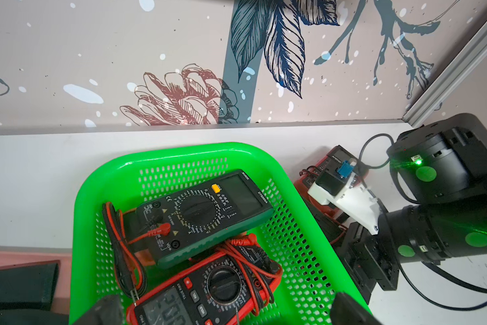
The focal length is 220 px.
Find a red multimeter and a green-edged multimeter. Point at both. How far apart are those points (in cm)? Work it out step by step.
Red multimeter: at (182, 317), depth ≈ 23.3 cm
Green-edged multimeter: at (209, 212), depth ≈ 28.4 cm
Offset across the image ≈ 9.8 cm
Depth offset = 28.4 - 23.3 = 5.1 cm
Distance = sqrt(offset across the image^2 + depth offset^2) = sqrt(9.8^2 + 5.1^2) = 11.0 cm
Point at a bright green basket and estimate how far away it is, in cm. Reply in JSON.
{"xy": [138, 177], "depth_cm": 30.5}
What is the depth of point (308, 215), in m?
0.287
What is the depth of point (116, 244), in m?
0.238
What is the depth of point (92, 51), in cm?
39.4
